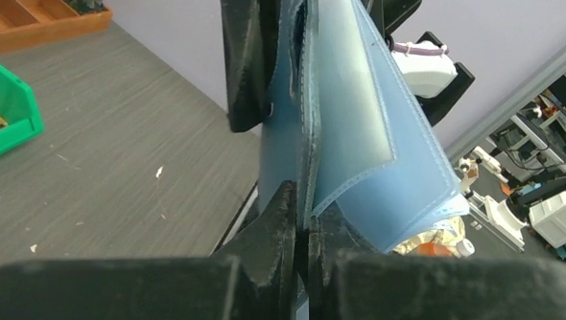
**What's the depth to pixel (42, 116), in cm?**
65.9

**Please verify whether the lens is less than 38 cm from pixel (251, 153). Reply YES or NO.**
NO

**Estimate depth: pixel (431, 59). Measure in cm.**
49.4

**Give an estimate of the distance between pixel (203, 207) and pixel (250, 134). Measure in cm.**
27.3

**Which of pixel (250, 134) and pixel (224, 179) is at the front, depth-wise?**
pixel (224, 179)

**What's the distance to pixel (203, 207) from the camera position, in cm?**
73.6

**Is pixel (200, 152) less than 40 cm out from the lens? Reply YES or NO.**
NO

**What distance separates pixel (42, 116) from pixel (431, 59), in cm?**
58.2

